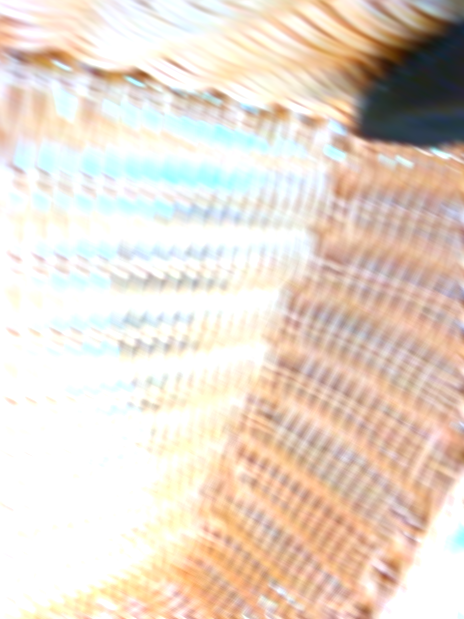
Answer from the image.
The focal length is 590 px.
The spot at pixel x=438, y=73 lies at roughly 3.6 inches from the camera.
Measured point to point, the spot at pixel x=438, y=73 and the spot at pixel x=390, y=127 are 0.7 inches apart.
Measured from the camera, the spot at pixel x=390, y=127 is 4.3 inches away.
